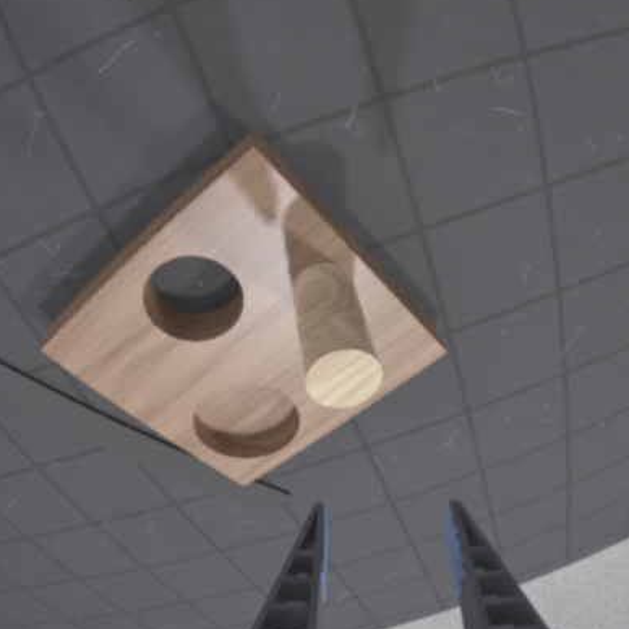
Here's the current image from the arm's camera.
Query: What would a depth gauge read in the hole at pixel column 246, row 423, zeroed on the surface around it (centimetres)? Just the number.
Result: 1.3
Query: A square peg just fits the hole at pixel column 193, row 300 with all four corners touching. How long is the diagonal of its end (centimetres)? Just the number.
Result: 4.0
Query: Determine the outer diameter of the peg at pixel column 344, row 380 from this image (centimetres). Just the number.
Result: 2.4
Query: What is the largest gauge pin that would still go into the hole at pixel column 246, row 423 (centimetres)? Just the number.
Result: 5.0
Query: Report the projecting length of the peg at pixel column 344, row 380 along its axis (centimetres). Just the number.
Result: 5.3
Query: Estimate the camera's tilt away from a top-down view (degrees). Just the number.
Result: 36
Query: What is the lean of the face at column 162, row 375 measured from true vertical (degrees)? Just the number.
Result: 90
